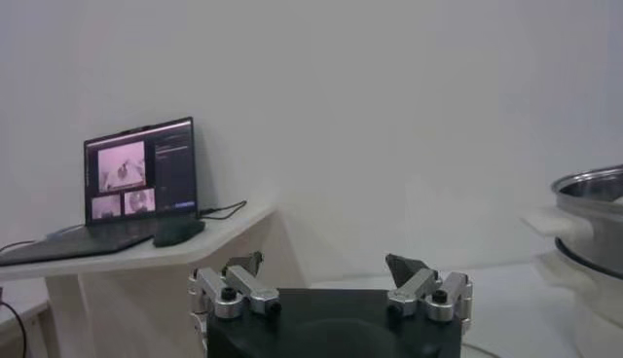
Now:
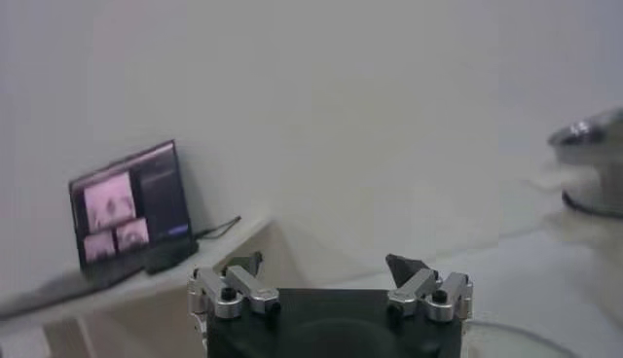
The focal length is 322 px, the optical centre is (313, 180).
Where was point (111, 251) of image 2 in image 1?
[117, 214]
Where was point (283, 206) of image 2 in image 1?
[288, 198]
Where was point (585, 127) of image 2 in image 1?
[589, 178]
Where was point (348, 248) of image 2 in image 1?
[344, 249]
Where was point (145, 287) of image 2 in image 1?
[151, 258]
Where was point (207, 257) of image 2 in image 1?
[212, 238]
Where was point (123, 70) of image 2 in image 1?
[152, 40]
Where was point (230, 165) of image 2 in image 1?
[243, 151]
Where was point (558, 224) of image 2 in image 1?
[548, 264]
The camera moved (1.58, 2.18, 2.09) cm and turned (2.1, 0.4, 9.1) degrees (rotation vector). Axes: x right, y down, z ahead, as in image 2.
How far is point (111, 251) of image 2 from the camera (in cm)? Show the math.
Same point in image 1: (117, 214)
Lens distortion: small
Corrected for the turn = (117, 214) rotated by (-2.1, -0.4, -9.1) degrees = (122, 257)
Disparity in x = 122 - 111 = 11 px
Pixels from centre = 122 - 313 = -191 px
Depth = (focal length · move right - pixels from centre · move ahead) / disparity = (322 · 1.58 - (-191) · 2.09) / 11 = (508.76 - (-399.19)) / 11 = 907.95 / 11 = 82.5 cm
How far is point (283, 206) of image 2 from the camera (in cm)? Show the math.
Same point in image 1: (288, 198)
Lens distortion: small
Corrected for the turn = (288, 198) rotated by (-2.1, -0.4, -9.1) degrees = (290, 214)
Disparity in y = 214 - 206 = 8 px, too small to triangulate
Depth ≈ 77.8 cm
